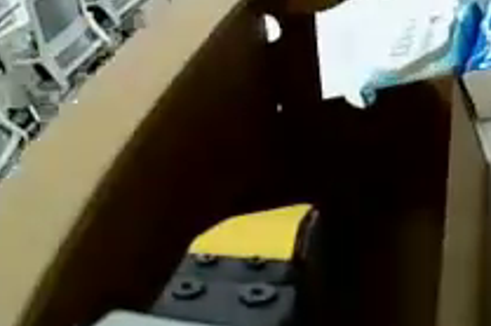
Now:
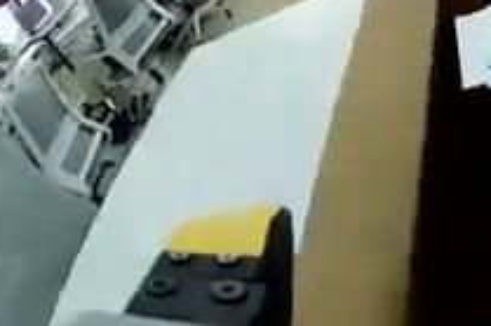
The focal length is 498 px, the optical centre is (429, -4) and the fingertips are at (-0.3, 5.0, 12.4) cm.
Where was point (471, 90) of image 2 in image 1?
[329, 101]
